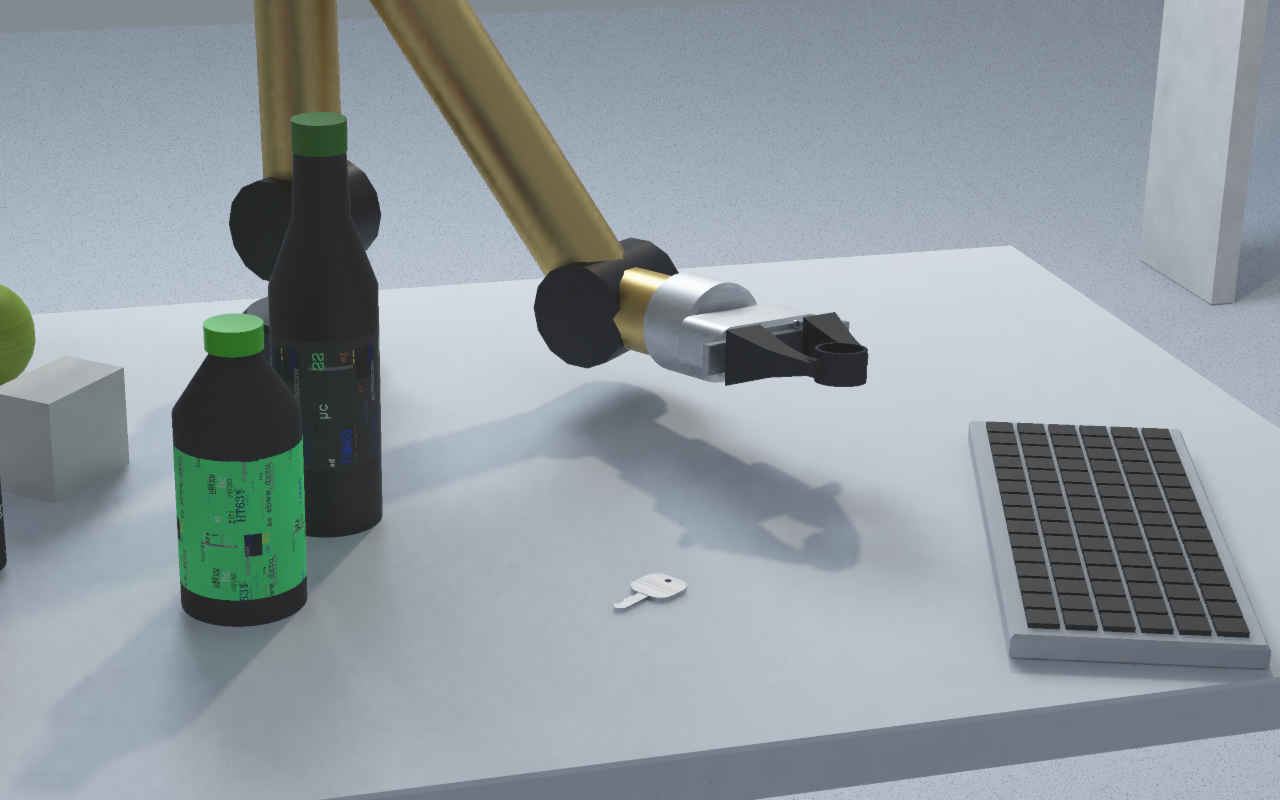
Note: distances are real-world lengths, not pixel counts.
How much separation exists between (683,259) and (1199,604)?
285.2 centimetres

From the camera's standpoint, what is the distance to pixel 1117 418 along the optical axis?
1.541 meters

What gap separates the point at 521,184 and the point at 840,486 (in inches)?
11.04

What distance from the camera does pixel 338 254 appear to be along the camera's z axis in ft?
4.250

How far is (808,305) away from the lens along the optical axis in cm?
174.1

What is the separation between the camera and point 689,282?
1.469m

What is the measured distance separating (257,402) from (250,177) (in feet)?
10.994

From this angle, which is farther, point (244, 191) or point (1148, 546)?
point (244, 191)

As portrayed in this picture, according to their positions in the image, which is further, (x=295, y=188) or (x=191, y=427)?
(x=295, y=188)

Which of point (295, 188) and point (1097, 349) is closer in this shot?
point (295, 188)

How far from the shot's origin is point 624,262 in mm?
1531

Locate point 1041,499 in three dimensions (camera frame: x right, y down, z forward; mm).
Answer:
(228, 57, 1371)

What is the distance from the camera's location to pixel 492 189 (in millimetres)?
1524

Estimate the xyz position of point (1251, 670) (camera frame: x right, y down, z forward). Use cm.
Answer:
(30.8, 13.6, 121.4)

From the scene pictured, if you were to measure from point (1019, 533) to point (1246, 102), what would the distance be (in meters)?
2.617

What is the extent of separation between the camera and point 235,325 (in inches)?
47.56

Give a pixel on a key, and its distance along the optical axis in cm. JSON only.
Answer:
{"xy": [653, 590], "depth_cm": 128.0}

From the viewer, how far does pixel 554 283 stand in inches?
60.02
